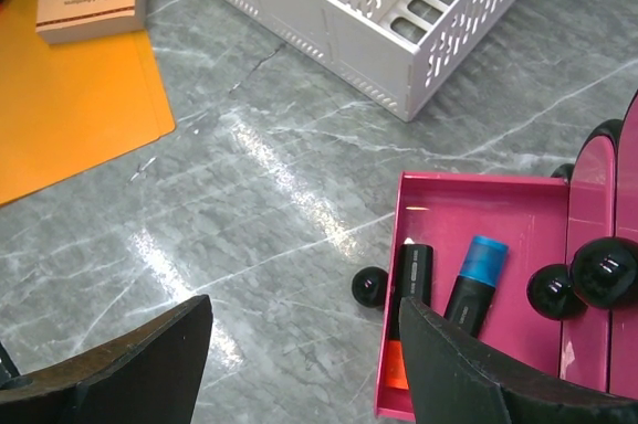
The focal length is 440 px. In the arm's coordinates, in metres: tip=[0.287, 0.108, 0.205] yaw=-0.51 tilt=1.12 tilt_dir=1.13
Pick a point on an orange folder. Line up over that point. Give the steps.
Orange folder: at (45, 112)
Where the gripper would land: (351, 338)
Error right in the image: about -0.297 m
Error up in the image: about 0.220 m
Image right, in the arm's axes = (cos(yaw), sin(yaw)) = (cos(-0.51), sin(-0.51)) = (0.873, -0.488)
Image up, in the arm's axes = (-sin(yaw), cos(yaw)) = (0.488, 0.873)
Move = error right * image right + error up * image up = -0.297 * (0.873, -0.488) + 0.220 * (0.488, 0.873) = (-0.152, 0.337) m
Target = tip + move = (0.287, 0.108) + (-0.152, 0.337) = (0.135, 0.445) m
Length of the move = sqrt((-0.152)^2 + 0.337^2) = 0.370 m
Lined up before the move (within 0.02 m)? 0.370 >= 0.02, so no
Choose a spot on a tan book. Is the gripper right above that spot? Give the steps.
Tan book: at (70, 16)
Where the gripper would land: (351, 338)
Error right in the image: about -0.267 m
Error up in the image: about 0.309 m
Image right, in the arm's axes = (cos(yaw), sin(yaw)) = (cos(-0.51), sin(-0.51)) = (0.873, -0.488)
Image up, in the arm's axes = (-sin(yaw), cos(yaw)) = (0.488, 0.873)
Move = error right * image right + error up * image up = -0.267 * (0.873, -0.488) + 0.309 * (0.488, 0.873) = (-0.082, 0.400) m
Target = tip + move = (0.287, 0.108) + (-0.082, 0.400) = (0.205, 0.508) m
Length of the move = sqrt((-0.082)^2 + 0.400^2) = 0.408 m
Lined up (within 0.02 m)? 0.408 >= 0.02, so no
